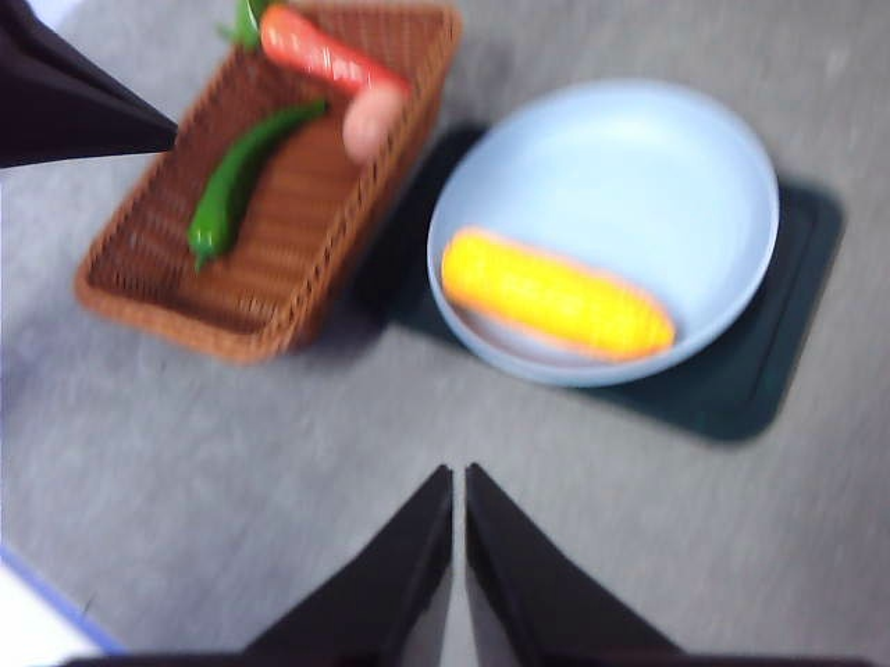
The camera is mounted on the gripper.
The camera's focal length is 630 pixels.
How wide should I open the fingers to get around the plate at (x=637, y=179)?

0.196 m

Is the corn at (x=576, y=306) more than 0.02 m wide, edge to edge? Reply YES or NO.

YES

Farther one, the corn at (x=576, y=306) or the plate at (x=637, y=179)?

the plate

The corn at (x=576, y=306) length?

0.134 m

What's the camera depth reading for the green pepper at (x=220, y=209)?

0.453 m

